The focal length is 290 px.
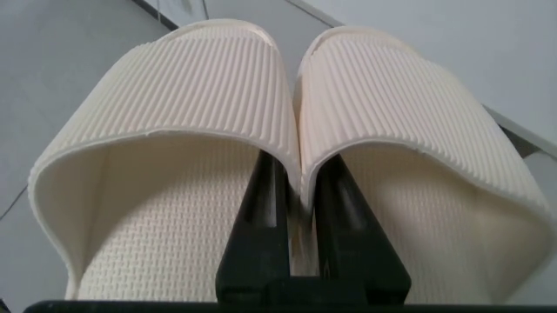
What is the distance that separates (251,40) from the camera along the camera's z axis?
191mm

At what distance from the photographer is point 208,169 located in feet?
0.602

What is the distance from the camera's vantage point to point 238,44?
0.615ft
